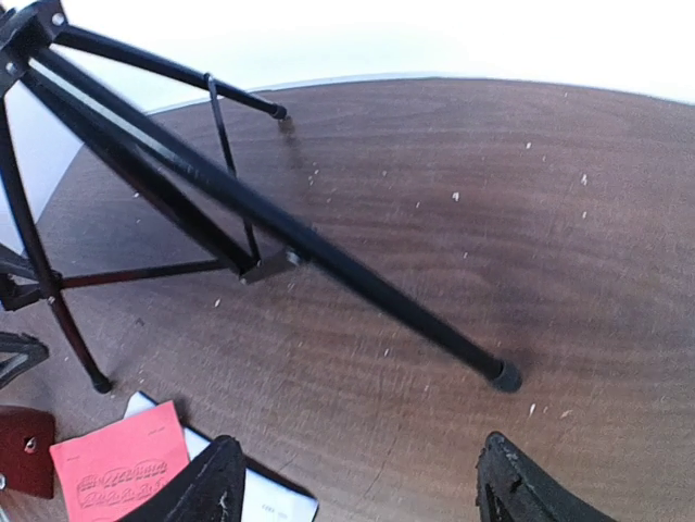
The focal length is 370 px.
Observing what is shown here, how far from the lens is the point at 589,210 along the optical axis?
0.25 m

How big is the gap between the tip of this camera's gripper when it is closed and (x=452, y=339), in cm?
9.6

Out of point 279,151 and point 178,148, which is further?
point 279,151

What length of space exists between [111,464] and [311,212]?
1.037 ft

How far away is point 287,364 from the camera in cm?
26.8

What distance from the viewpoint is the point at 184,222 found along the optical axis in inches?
8.44

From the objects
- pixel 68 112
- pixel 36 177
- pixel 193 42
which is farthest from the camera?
pixel 36 177

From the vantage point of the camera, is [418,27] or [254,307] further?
[418,27]

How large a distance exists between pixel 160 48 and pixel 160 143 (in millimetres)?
488

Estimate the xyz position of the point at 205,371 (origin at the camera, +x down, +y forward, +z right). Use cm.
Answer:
(9.5, 28.5, -12.4)

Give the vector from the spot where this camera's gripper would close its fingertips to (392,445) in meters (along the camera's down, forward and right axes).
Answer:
(0.067, 0.127, 0.024)

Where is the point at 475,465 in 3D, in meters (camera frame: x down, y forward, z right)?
(0.129, 0.197, 0.076)

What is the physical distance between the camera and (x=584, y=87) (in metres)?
0.30

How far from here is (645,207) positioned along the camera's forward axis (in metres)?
0.23

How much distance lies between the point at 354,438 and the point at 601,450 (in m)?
0.16

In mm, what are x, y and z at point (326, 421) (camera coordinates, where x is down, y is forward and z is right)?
(113, 239, -19)

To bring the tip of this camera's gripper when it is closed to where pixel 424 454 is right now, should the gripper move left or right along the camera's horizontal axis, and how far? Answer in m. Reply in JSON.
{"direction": "right", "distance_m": 0.044}

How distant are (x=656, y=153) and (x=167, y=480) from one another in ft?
1.69

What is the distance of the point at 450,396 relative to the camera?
0.733 feet

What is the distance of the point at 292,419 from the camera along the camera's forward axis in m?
0.25

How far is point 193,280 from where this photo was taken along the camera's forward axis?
336 millimetres

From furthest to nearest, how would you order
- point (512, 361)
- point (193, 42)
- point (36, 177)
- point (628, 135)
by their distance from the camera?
point (36, 177) → point (193, 42) → point (628, 135) → point (512, 361)

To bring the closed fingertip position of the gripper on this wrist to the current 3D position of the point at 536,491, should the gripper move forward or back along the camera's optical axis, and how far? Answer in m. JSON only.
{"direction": "back", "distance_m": 0.034}

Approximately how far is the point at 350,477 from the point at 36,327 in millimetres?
508

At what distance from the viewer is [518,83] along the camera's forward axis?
33.0 centimetres

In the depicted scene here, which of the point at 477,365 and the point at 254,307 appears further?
the point at 254,307

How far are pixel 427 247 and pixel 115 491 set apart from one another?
0.36m
